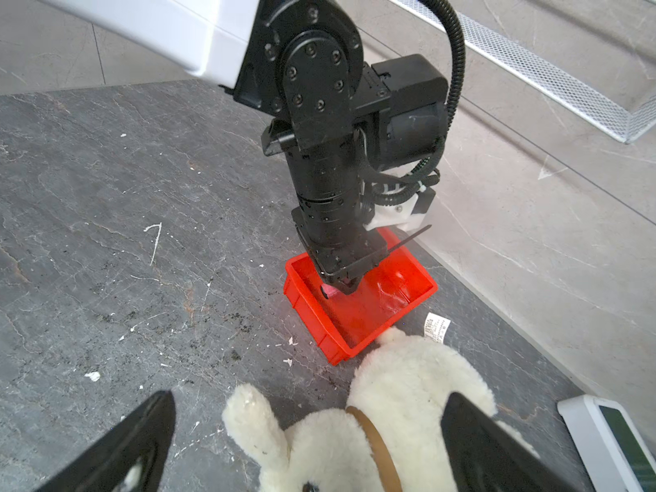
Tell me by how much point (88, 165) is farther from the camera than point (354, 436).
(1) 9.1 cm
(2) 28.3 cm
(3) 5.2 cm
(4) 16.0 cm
4
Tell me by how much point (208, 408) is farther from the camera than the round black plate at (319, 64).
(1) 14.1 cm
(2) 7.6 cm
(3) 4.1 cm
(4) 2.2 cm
1
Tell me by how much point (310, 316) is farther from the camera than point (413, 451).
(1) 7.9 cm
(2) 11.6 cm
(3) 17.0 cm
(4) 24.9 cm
2
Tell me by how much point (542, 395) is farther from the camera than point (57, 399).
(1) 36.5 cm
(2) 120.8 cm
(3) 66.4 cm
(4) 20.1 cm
4
